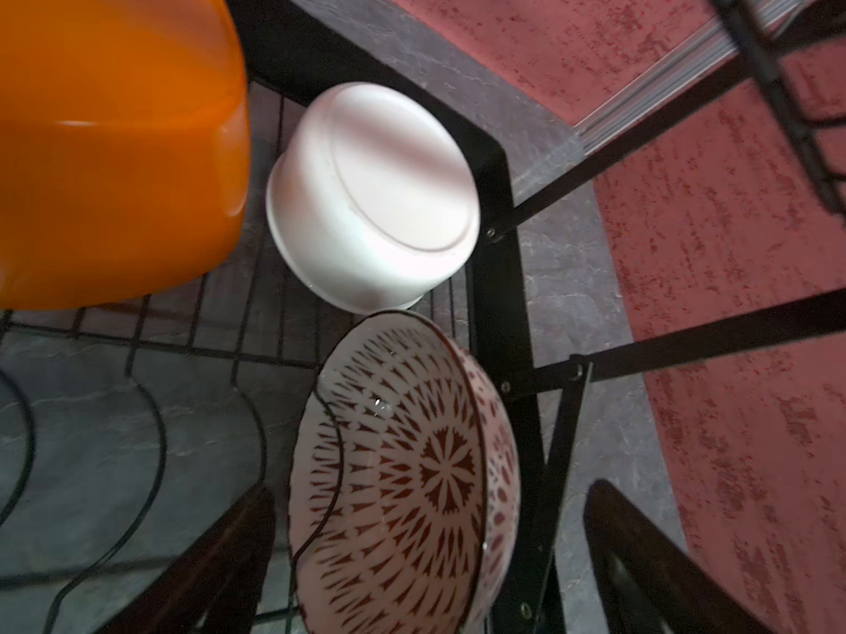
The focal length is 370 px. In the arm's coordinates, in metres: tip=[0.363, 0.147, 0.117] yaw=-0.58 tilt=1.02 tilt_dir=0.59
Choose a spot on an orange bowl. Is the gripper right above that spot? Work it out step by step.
Orange bowl: pixel (66, 138)
Where the gripper would land: (311, 497)
Error right in the picture ~ -0.092 m
Error up in the picture ~ 0.071 m
Picture right, in the arm's axes = (cos(yaw), sin(yaw)) = (cos(-0.58), sin(-0.58)) = (0.836, -0.548)
Picture up, in the arm's axes = (-sin(yaw), cos(yaw)) = (0.548, 0.836)
Move = error right * picture right + error up * picture up = -0.092 * (0.836, -0.548) + 0.071 * (0.548, 0.836) = (-0.038, 0.110) m
New position = tip + move = (0.363, 0.147) + (-0.038, 0.110) = (0.325, 0.257) m
Length of the move = sqrt((-0.038)**2 + 0.110**2) = 0.116 m
Lined up (within 0.02 m)? 0.116 >= 0.02, so no
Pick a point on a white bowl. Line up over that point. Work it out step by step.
White bowl: pixel (379, 195)
Where the gripper would land: (311, 497)
Error right in the picture ~ -0.004 m
Error up in the picture ~ 0.112 m
Picture right, in the arm's axes = (cos(yaw), sin(yaw)) = (cos(-0.58), sin(-0.58)) = (0.836, -0.548)
Picture up, in the arm's axes = (-sin(yaw), cos(yaw)) = (0.548, 0.836)
Move = error right * picture right + error up * picture up = -0.004 * (0.836, -0.548) + 0.112 * (0.548, 0.836) = (0.058, 0.096) m
New position = tip + move = (0.363, 0.147) + (0.058, 0.096) = (0.421, 0.243) m
Length of the move = sqrt(0.058**2 + 0.096**2) = 0.112 m
Lined up to begin with (within 0.02 m)? 0.112 >= 0.02, so no
